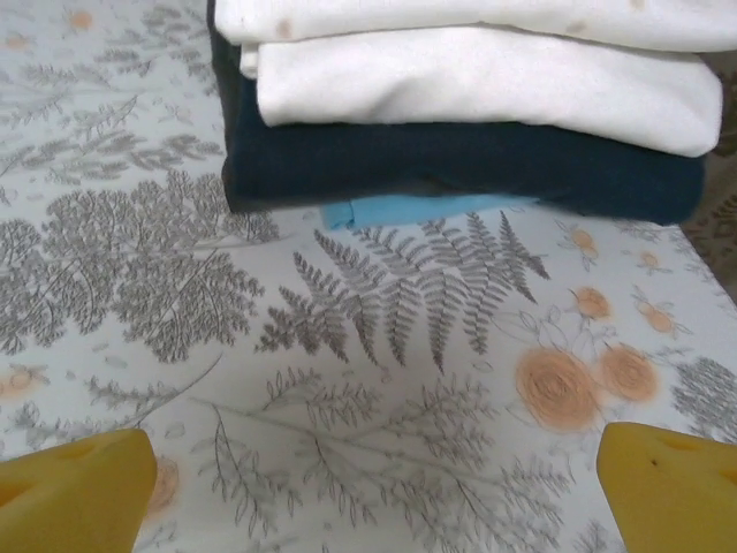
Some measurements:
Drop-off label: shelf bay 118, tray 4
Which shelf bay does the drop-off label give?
Bay 118
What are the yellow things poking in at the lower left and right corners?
Gripper fingers
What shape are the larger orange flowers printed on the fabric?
They are roughly round, with swirling petals like a rosette.
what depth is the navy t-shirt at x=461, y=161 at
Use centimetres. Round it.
20
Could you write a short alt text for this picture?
Yellow gripper fingers facing a stack of folded fabric on a botanical-print cloth.
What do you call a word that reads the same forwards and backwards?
A palindrome
